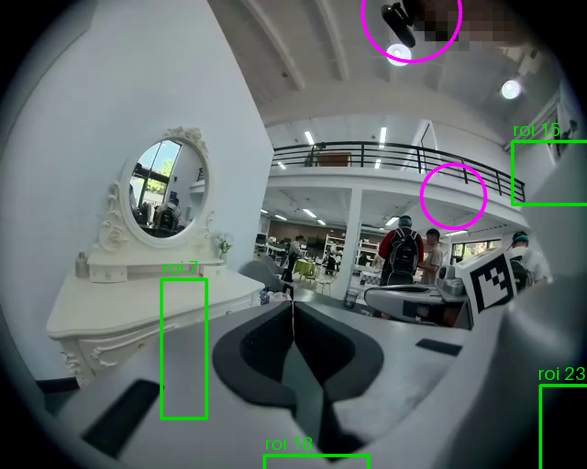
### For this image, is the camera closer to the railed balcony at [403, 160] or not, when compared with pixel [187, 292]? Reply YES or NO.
NO

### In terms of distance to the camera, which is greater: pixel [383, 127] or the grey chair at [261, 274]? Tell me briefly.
Pixel [383, 127] is the farther one.

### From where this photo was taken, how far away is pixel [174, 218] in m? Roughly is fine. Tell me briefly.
About 0.7 m from the camera.

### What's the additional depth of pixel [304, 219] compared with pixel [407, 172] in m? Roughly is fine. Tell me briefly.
Looks like 3.3 m.

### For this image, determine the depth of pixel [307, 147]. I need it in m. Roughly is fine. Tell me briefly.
I'd say 3.6 m.

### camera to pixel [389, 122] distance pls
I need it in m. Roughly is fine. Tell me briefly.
3.1 m.

